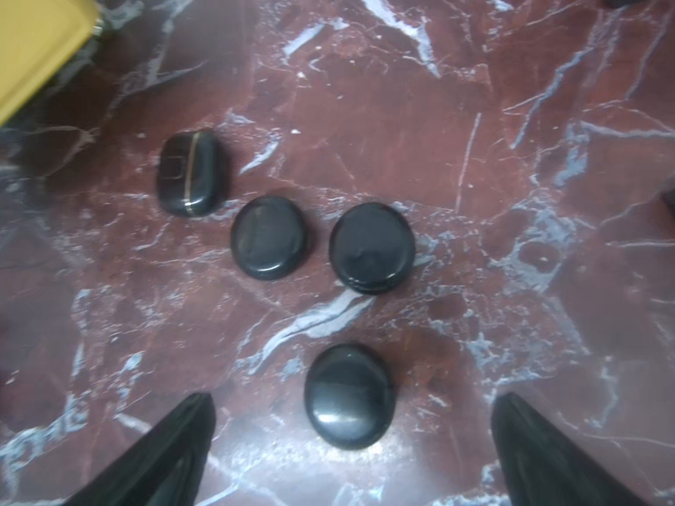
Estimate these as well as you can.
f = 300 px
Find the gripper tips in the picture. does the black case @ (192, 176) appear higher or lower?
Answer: Higher
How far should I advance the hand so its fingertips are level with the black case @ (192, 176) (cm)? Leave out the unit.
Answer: 11.9
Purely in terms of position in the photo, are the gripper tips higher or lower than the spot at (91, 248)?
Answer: Lower
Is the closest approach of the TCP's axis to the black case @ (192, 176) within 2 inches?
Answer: No
